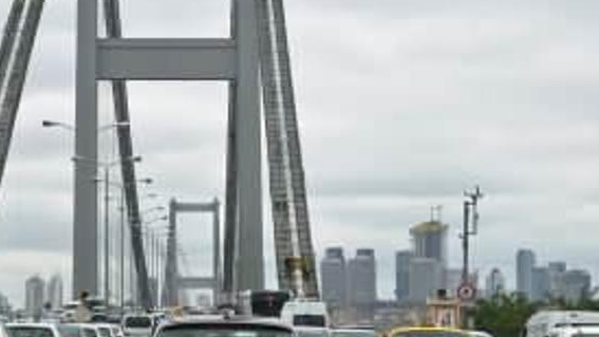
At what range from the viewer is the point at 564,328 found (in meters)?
22.7

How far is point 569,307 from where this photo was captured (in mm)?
77744

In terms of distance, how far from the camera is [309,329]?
40.0 m

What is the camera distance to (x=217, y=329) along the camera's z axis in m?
19.2

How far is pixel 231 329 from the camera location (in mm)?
19229
